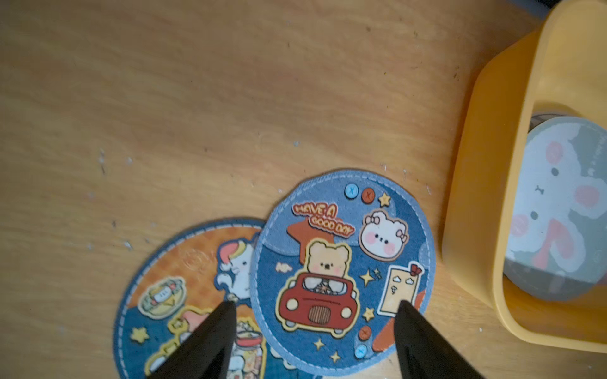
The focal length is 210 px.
The spot at pixel (x=183, y=119) and the spot at pixel (x=395, y=287): distance? I need it in mm.
Answer: 243 mm.
depth from camera for the spot at pixel (x=385, y=50)
I need it in mm.
Answer: 206 mm.
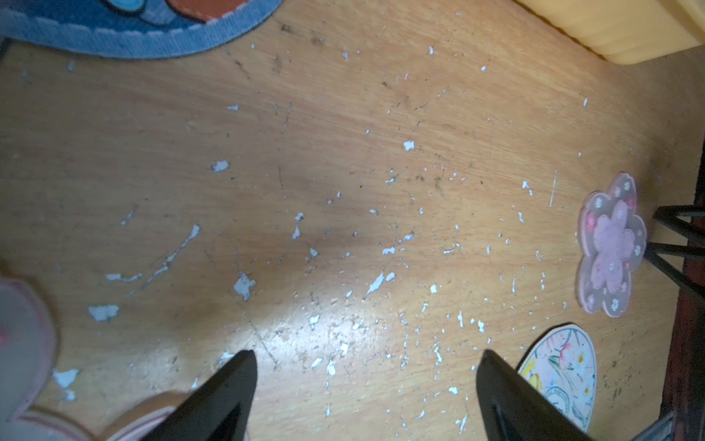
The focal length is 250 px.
The spot at pixel (x=144, y=50) and the spot at pixel (x=364, y=80): distance? I need it in mm.
Answer: 96 mm.
depth from camera for the spot at pixel (x=364, y=80)
I need it in mm.
Answer: 135 mm.
